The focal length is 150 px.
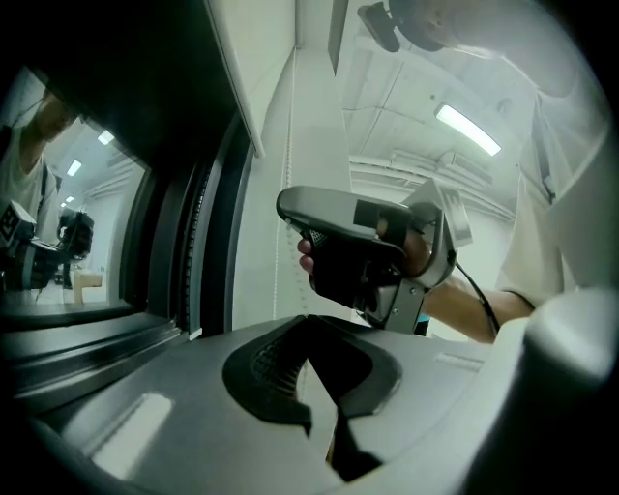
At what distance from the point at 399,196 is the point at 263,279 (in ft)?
8.382

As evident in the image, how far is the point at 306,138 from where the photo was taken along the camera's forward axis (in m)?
0.320

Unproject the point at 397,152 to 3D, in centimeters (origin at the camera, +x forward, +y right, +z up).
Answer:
(169.4, 127.0, 134.4)

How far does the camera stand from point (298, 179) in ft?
0.978

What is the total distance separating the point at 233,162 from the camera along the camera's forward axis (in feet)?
0.847

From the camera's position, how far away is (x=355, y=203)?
97 mm

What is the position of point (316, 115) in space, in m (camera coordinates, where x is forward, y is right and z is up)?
(0.339, 0.024, 0.378)

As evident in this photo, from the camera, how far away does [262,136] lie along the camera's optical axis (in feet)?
1.043

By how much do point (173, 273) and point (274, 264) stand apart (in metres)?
0.170

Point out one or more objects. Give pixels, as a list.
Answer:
- chain (289,145)

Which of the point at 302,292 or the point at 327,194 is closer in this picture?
the point at 327,194

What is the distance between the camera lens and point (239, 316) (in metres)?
0.249

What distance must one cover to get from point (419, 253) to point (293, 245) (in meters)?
0.210

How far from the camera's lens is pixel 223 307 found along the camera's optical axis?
21.9 cm

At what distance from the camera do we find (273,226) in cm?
27.9

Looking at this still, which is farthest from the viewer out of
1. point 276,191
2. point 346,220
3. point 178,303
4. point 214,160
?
point 276,191

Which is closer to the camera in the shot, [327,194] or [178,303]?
[327,194]

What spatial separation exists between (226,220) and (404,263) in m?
0.269
